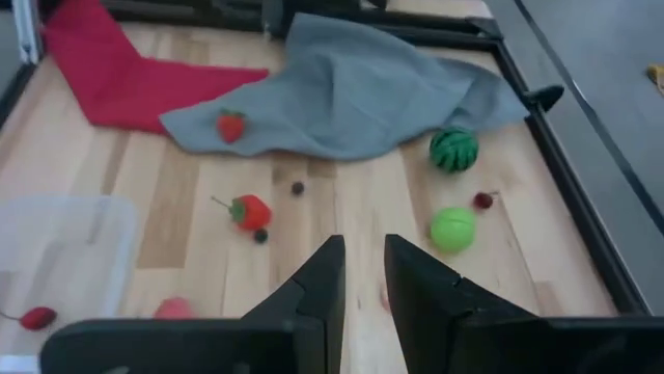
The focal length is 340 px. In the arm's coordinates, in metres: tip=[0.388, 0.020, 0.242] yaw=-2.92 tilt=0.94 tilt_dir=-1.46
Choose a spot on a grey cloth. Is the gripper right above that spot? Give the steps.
Grey cloth: at (342, 87)
Where the gripper would land: (302, 352)
Offset right in the picture ≈ 0.035 m
Offset up in the picture ≈ 0.332 m
Picture right, in the arm's axes = (cos(yaw), sin(yaw)) = (cos(-2.92), sin(-2.92)) = (-0.976, -0.220)
Picture up, in the arm's axes = (-sin(yaw), cos(yaw)) = (0.220, -0.976)
Move = offset right × picture right + offset up × picture up = 0.035 × (-0.976, -0.220) + 0.332 × (0.220, -0.976) = (0.039, -0.332) m
New position = tip + move = (0.388, 0.020) + (0.039, -0.332) = (0.427, -0.312) m
Length of the move = √(0.039² + (-0.332)²) = 0.334 m
Lined up (within 0.02 m)? 0.334 ≥ 0.02, so no
